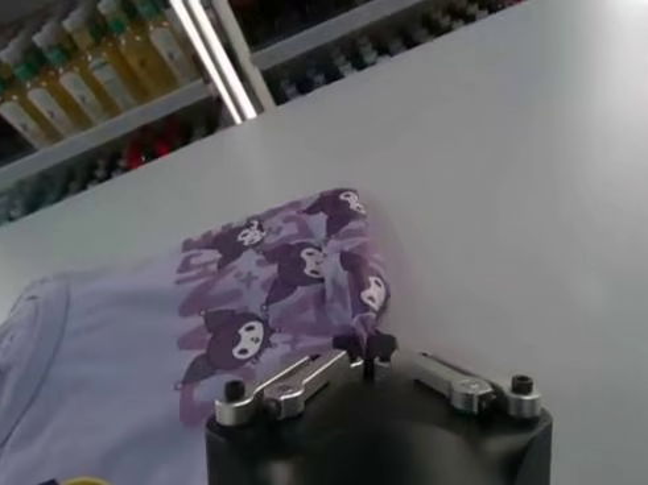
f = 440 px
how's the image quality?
it's a bit soft and dim, with a bright glare in the upper right corner.
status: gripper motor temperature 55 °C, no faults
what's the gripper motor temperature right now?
55 °C
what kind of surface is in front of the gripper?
it's a smooth, plain whitish-grey surface like a table or counter.
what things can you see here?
a purple shirt, a gripper, shelves of bottles
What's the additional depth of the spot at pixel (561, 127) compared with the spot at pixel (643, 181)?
0.062 meters
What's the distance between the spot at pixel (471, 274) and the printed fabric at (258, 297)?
0.132 meters
